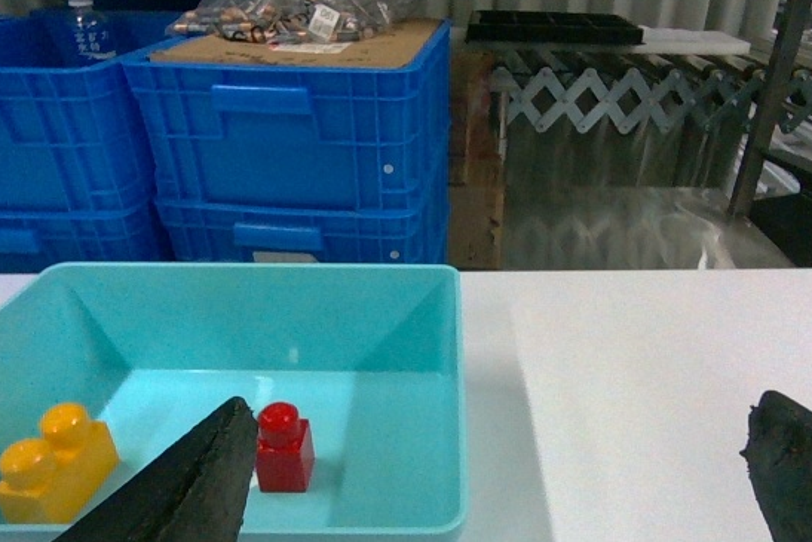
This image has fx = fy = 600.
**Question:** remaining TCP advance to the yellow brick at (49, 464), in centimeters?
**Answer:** 16.3 cm

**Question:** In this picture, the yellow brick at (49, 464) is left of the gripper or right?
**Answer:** Left

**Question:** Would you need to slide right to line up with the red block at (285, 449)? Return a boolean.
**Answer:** False

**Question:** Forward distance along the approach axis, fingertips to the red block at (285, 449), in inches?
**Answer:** 7.4 in

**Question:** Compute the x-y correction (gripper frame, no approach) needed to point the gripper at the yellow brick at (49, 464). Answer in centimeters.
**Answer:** Left 23.8 cm, then down 19.4 cm

